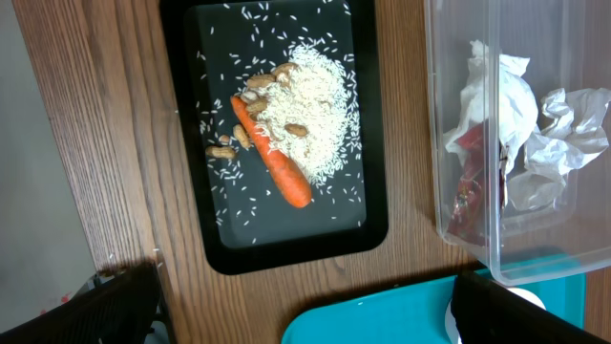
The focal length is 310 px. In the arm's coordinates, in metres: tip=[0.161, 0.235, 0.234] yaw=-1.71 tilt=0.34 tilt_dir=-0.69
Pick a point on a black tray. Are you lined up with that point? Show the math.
Black tray: pixel (289, 235)
Where the gripper would land: (265, 168)
Gap right in the picture ≈ 0.026 m
Gap up in the picture ≈ -0.076 m
Picture right, in the arm's axes = (cos(yaw), sin(yaw)) = (cos(-1.71), sin(-1.71)) = (-0.139, -0.990)
Picture up, in the arm's axes = (-sin(yaw), cos(yaw)) = (0.990, -0.139)
Move = gap right × picture right + gap up × picture up = 0.026 × (-0.139, -0.990) + (-0.076) × (0.990, -0.139) = (-0.079, -0.015) m
New position = tip + move = (0.161, 0.235) + (-0.079, -0.015) = (0.082, 0.220) m
Distance to move = √((-0.079)² + (-0.015)²) = 0.080 m
Lined up (within 0.02 m)? 0.080 ≥ 0.02, so no
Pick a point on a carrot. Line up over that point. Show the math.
Carrot: pixel (291, 182)
Where the gripper would land: (265, 168)
Gap right in the picture ≈ 0.025 m
Gap up in the picture ≈ -0.012 m
Picture right, in the arm's axes = (cos(yaw), sin(yaw)) = (cos(-1.71), sin(-1.71)) = (-0.139, -0.990)
Picture up, in the arm's axes = (-sin(yaw), cos(yaw)) = (0.990, -0.139)
Move = gap right × picture right + gap up × picture up = 0.025 × (-0.139, -0.990) + (-0.012) × (0.990, -0.139) = (-0.015, -0.023) m
New position = tip + move = (0.161, 0.235) + (-0.015, -0.023) = (0.146, 0.212) m
Distance to move = √((-0.015)² + (-0.023)²) = 0.027 m
Lined up already (within 0.02 m)? 0.027 ≥ 0.02, so no
